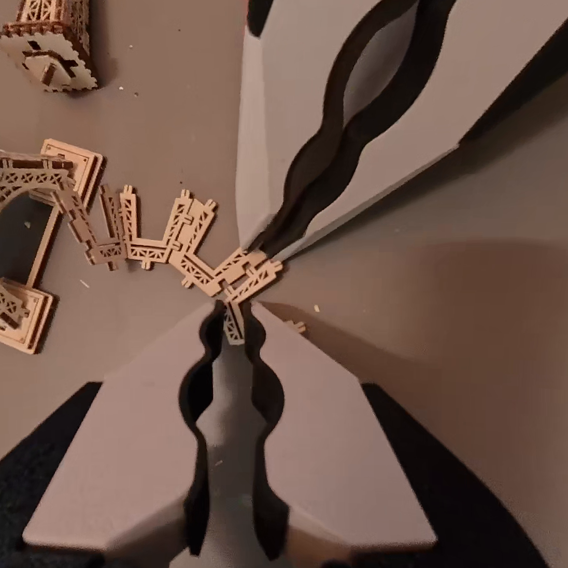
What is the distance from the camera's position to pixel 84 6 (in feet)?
0.560

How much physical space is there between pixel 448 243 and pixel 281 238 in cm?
5.7

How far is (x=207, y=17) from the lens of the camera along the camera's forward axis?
0.573ft

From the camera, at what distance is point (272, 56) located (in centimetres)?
10.5

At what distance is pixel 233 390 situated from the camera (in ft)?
0.490

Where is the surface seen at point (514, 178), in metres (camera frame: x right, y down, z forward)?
(0.074, -0.032, 0.157)

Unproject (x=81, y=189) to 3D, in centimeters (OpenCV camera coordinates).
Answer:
(-8.0, -3.5, 16.0)

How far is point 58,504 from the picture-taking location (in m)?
0.060

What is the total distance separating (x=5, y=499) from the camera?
59 millimetres

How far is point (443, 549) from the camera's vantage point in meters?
0.061

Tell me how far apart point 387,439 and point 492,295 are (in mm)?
88

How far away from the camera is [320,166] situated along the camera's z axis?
0.515 feet

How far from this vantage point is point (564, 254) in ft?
0.498

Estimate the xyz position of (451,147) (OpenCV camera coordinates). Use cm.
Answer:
(4.3, -3.4, 12.5)
